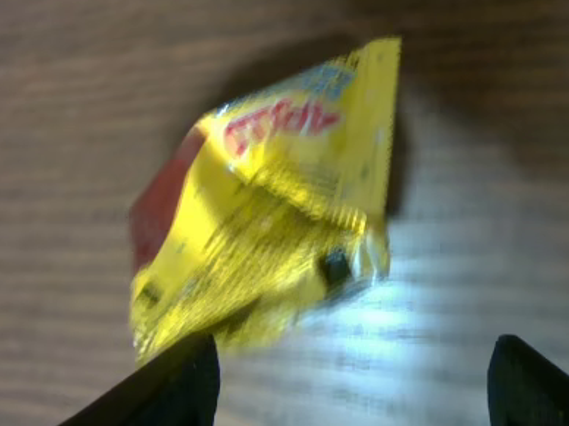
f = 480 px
Question: Required end-effector translation to the yellow snack packet near (260, 237)?
Answer: left: 2.3 centimetres; up: 0.5 centimetres; forward: 3.7 centimetres

